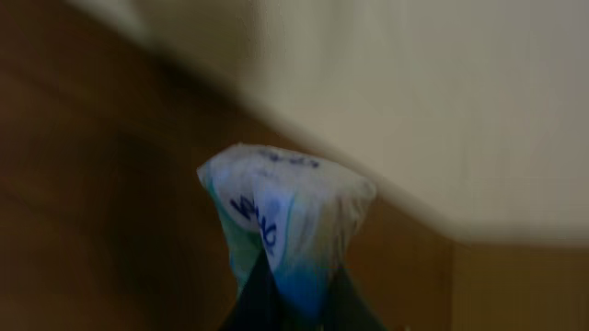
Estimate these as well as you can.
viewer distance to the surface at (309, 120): 30.4 cm.
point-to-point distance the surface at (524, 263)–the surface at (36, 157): 69.3 cm.
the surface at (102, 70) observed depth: 18.3 cm.
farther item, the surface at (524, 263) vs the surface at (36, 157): The surface at (524, 263).
